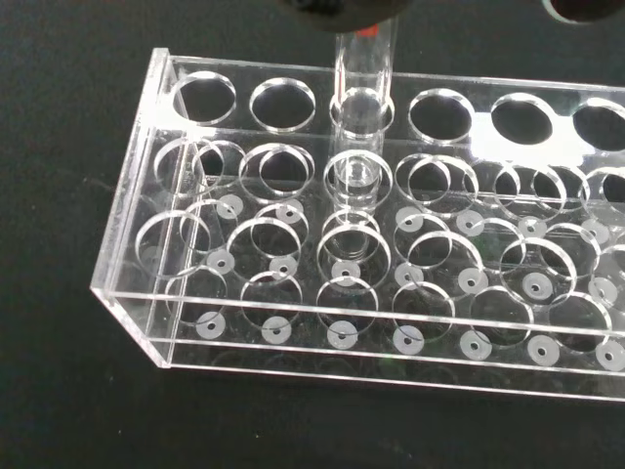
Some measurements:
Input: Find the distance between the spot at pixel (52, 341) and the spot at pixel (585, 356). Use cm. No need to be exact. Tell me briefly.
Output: ~19 cm
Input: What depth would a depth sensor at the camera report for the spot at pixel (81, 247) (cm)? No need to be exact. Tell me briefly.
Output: Depth: 23 cm.
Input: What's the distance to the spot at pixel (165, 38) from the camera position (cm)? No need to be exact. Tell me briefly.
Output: About 29 cm.
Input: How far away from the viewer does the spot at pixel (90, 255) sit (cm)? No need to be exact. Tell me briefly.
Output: 23 cm, roughly.
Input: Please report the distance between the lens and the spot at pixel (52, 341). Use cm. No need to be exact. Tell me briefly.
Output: Roughly 22 cm.
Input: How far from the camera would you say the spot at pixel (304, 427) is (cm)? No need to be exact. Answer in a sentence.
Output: The camera is 21 cm from the spot at pixel (304, 427).
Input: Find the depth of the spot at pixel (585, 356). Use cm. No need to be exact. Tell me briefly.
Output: Approximately 22 cm.
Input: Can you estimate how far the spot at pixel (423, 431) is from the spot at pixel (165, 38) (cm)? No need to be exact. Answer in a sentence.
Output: It's about 21 cm.
